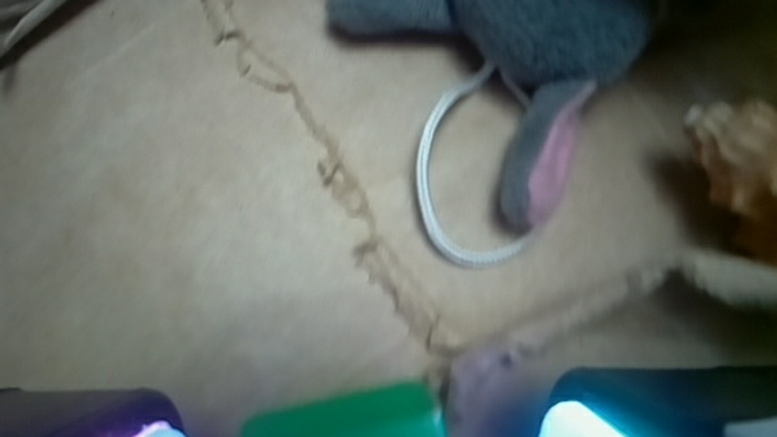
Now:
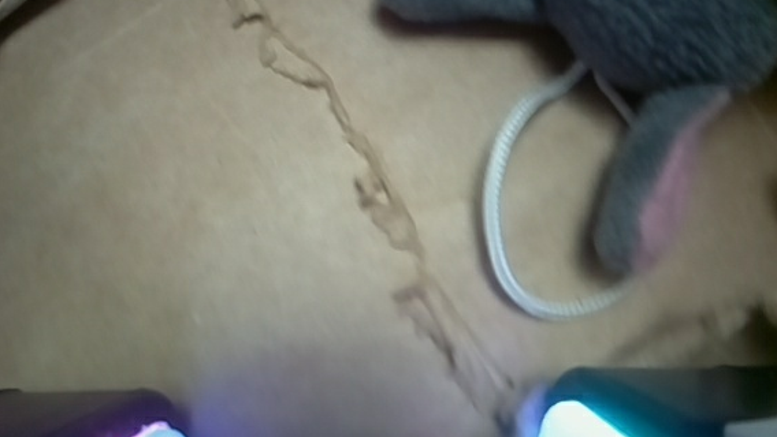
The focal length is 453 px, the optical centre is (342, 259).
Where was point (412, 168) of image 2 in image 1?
[361, 153]
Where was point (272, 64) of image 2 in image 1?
[248, 73]
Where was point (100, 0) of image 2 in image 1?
[101, 23]
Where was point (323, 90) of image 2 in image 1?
[289, 93]
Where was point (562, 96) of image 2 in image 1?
[477, 90]
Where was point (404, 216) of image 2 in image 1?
[357, 190]
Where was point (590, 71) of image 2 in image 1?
[497, 70]
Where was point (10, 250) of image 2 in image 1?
[42, 233]
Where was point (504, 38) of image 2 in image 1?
[431, 46]
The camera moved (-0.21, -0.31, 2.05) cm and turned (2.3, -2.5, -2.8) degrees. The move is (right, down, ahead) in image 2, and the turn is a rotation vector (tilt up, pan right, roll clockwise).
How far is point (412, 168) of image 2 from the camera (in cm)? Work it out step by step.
In image 1: (361, 153)
Lens distortion: small
Without the rotation = (361, 153) rotated by (-2.3, 2.5, 2.8) degrees = (385, 173)
Disparity in x = 385 - 412 = -27 px
Pixels from centre = 385 - 342 = 43 px
Depth = (focal length * move right - pixels from centre * move ahead) / disparity = (453 * (-0.21) - 43 * 2.05) / (-27) = (-95.13 - 88.15) / (-27) = -183.28 / (-27) = 6.8 cm
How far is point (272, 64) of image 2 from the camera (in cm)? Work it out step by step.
In image 1: (248, 73)
Lens distortion: small
Without the rotation = (248, 73) rotated by (-2.3, 2.5, 2.8) degrees = (278, 91)
Disparity in y = 91 - 64 = 27 px
Pixels from centre = 91 - 259 = -168 px
Depth = (focal length * move down - pixels from centre * move ahead) / disparity = (453 * (-0.31) - (-168) * 2.05) / 27 = (-140.43 - (-344.4)) / 27 = 203.97 / 27 = 7.6 cm
